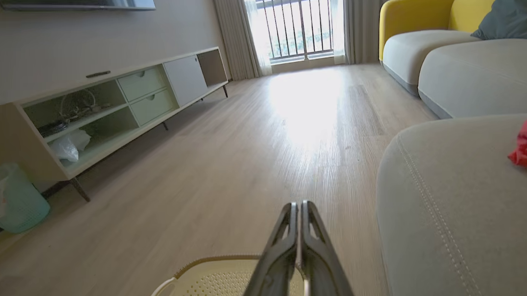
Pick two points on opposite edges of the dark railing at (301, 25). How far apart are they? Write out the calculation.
Physical span ≈ 89.5 cm
Edge pixels: (267, 29), (331, 22)
Span in pixels = √((331 - 267)² + (29 - 22)²) = 64 px
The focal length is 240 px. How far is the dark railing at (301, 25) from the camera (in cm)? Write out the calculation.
Distance from the camera = focal length × physical span / span in pixels = 240 × 89.5 / 64 = 335.6 cm
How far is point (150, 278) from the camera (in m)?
0.696
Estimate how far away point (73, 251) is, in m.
0.852
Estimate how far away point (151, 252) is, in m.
0.787
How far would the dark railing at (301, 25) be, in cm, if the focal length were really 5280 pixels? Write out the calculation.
Distance from the camera = focal length × physical span / span in pixels = 5280 × 89.5 / 64 = 7383.8 cm
